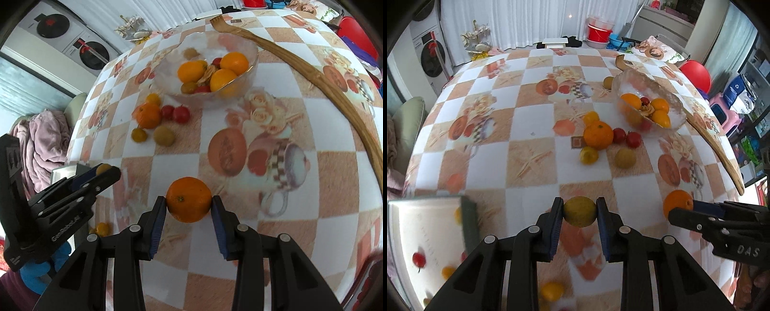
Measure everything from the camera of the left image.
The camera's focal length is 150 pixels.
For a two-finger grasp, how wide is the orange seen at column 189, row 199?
4 cm
